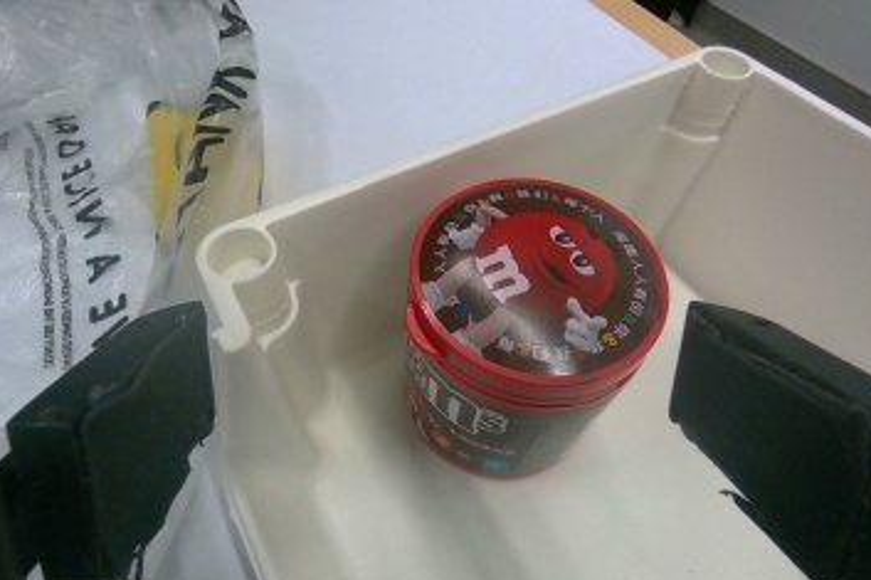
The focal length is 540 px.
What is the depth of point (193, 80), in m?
0.26
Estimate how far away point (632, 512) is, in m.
0.17
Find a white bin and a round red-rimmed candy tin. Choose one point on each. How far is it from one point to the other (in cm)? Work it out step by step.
White bin: pixel (768, 191), depth ≈ 18.8 cm
Round red-rimmed candy tin: pixel (541, 292), depth ≈ 12.7 cm
Offset across the image ≈ 10.3 cm
Depth offset = 18.8 − 12.7 = 6.1 cm
Distance = √(offset across the image² + depth offset²) = √(10.3² + 6.1²) = 12.0 cm
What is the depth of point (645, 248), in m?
0.14
